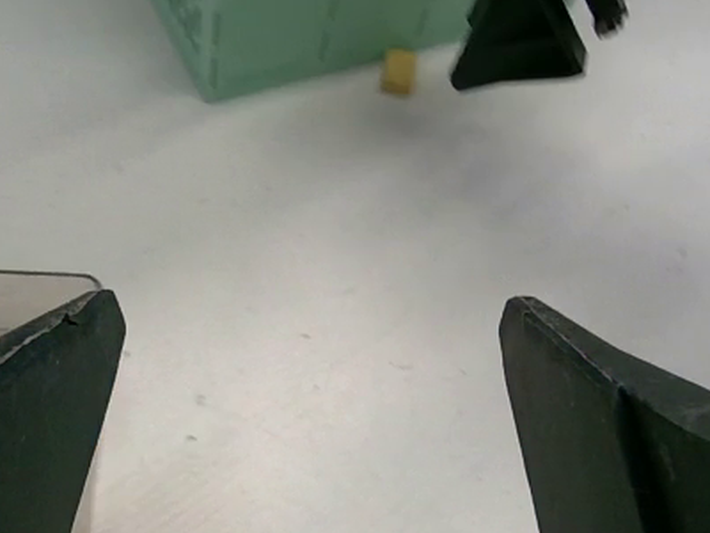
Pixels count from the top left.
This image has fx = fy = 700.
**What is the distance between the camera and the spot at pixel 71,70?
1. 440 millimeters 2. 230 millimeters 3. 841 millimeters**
1.

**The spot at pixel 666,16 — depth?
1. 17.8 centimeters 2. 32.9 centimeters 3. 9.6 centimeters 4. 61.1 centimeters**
4.

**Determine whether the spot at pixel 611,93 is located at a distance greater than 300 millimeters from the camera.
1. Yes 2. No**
1.

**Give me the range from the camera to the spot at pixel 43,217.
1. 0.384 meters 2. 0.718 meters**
1.

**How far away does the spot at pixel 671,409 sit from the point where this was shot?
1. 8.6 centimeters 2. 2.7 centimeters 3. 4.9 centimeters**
1.

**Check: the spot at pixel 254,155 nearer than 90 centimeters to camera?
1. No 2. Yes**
2.

